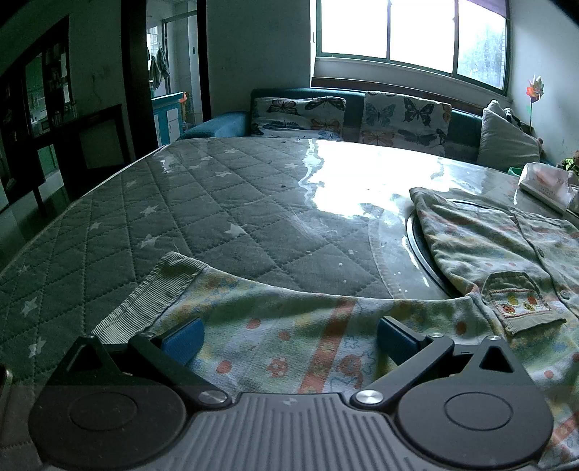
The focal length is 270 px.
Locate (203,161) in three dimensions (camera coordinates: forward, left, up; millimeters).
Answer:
(426, 151, 160)

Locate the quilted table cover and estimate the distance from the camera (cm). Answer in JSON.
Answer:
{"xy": [180, 217], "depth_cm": 27.5}

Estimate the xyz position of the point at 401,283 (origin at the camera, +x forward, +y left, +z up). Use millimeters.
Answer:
(195, -84, -22)

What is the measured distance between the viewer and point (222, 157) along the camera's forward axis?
1.428 feet

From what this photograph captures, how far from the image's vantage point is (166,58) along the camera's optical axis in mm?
2837

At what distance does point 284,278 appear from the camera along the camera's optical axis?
200mm

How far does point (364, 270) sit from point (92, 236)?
293 mm

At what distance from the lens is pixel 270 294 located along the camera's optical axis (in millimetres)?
178

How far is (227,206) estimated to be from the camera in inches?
11.45

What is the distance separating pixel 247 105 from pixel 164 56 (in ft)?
8.27

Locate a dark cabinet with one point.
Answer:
(43, 120)

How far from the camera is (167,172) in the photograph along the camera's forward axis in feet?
1.29

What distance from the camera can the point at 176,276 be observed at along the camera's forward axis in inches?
7.43

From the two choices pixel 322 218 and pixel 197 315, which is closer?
pixel 197 315

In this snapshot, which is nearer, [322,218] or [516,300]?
[516,300]

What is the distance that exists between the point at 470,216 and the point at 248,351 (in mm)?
303

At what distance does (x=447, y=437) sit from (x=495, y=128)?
85.19 inches

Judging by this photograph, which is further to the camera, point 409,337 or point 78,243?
point 78,243

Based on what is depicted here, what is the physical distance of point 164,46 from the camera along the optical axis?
8.891ft
